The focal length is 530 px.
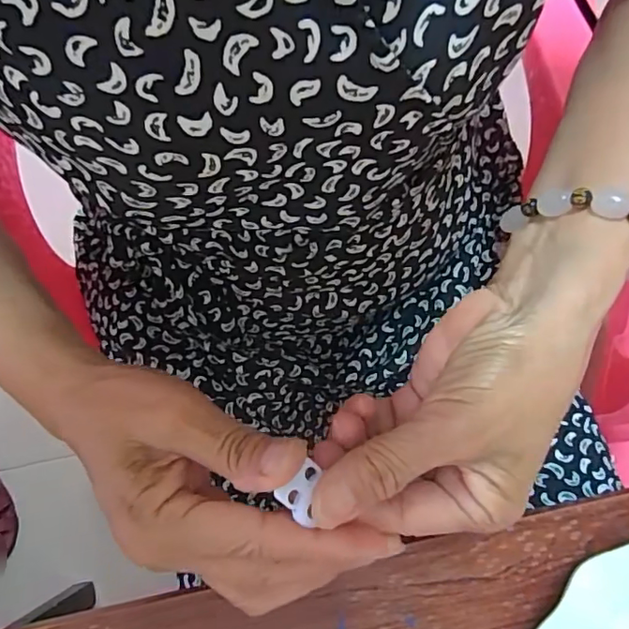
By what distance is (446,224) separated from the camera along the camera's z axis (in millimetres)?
381

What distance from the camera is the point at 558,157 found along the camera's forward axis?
24.6 cm

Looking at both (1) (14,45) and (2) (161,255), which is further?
(2) (161,255)

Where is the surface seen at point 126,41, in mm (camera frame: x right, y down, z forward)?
(-58, -84, 174)

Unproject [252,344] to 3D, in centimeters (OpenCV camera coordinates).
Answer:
(-4.9, 2.5, 42.4)

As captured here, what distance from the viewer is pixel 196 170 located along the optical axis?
0.210 meters

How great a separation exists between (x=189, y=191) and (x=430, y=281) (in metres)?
0.250

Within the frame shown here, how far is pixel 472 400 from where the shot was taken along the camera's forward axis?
0.577 ft

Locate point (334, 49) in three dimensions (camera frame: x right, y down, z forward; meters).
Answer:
(0.006, -0.085, 0.180)

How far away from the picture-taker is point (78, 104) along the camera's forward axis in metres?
0.189

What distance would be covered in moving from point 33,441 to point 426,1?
878mm

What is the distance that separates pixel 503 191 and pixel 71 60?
36.0 cm

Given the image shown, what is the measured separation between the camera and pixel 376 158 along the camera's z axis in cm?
22.6

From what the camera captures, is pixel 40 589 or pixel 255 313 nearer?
pixel 255 313

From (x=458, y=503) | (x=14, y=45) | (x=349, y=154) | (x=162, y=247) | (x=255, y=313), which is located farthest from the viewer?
(x=255, y=313)

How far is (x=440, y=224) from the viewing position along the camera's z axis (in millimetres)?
376

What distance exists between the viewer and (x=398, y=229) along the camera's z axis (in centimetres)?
33.9

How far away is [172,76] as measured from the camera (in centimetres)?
18.1

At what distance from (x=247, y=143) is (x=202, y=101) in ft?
0.074

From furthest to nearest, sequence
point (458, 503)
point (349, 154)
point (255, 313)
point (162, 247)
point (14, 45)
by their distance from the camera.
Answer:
1. point (255, 313)
2. point (162, 247)
3. point (349, 154)
4. point (458, 503)
5. point (14, 45)

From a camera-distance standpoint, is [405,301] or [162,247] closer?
[162,247]

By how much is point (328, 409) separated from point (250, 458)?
0.891 ft

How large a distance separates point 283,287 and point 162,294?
0.277ft
